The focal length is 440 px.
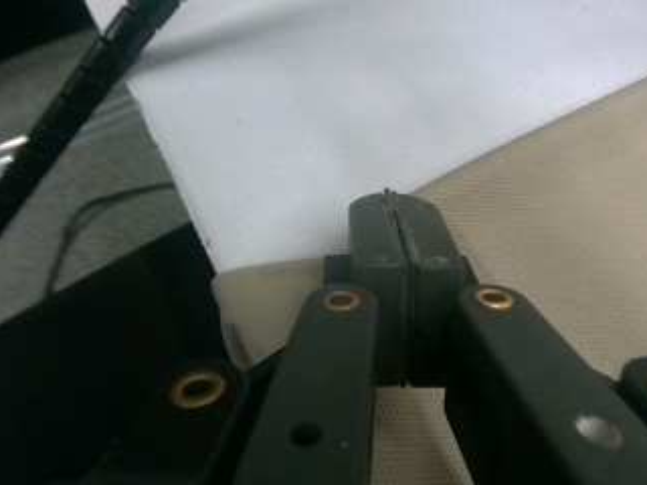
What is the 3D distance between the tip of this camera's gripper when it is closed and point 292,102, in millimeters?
75

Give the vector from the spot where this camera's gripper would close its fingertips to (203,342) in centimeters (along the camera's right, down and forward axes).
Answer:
(-7.4, 4.1, 10.0)

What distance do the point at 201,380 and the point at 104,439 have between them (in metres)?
0.16

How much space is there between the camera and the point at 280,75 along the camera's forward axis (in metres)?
0.16

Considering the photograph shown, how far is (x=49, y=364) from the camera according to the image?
0.686 feet

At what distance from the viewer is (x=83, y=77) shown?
0.491ft

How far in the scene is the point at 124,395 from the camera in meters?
0.20

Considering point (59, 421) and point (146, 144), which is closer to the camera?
point (59, 421)

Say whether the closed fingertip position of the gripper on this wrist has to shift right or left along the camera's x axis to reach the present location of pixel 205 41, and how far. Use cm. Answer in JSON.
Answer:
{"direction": "left", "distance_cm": 5.9}

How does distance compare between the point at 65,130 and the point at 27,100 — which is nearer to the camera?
the point at 65,130

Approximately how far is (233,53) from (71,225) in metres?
0.85

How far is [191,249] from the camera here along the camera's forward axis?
245 mm

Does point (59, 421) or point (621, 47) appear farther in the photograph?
point (59, 421)

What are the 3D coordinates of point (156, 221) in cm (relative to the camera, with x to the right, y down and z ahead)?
(-32.0, -4.1, 87.6)

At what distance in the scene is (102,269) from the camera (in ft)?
0.82

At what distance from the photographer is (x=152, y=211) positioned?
88.8 cm

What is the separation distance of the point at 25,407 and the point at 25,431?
1.1 cm

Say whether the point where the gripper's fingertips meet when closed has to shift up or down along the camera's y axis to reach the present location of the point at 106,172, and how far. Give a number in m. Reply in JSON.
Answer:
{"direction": "up", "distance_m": 0.150}

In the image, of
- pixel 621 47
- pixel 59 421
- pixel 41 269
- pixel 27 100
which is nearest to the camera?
pixel 621 47

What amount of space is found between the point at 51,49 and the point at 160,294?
1.06 metres

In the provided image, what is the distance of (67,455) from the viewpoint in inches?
7.40

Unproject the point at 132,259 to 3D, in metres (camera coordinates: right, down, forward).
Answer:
(-0.104, 0.009, 0.249)

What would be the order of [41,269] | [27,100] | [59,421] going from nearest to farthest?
[59,421], [41,269], [27,100]

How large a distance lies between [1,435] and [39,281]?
73.9 cm

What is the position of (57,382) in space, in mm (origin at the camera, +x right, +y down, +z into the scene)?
(-118, 63, 204)

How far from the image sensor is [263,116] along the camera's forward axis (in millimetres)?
152

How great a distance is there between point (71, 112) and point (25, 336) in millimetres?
125
